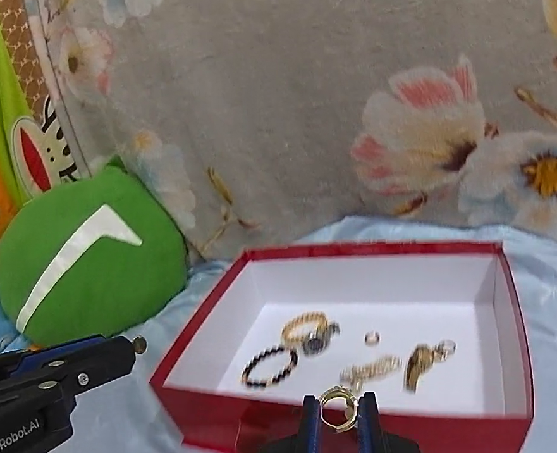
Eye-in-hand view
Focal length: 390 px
- I'm wondering how far the spot at (543,409) is from the spot at (110,371).
a) 0.716 m b) 0.368 m
- b
- I'm wondering how far the spot at (484,428) is from the spot at (413,452).
a) 0.187 m b) 0.300 m c) 0.483 m d) 0.116 m
- a
- I'm wondering how far the spot at (176,216) is from the spot at (189,423).
a) 0.262 m b) 0.411 m
- b
- How far from the camera would you say the spot at (413,452) is?
a) 0.046 m b) 0.078 m c) 0.135 m d) 0.027 m
- b
- distance camera the spot at (189,423)
a) 0.336 m b) 0.734 m c) 0.154 m
- a
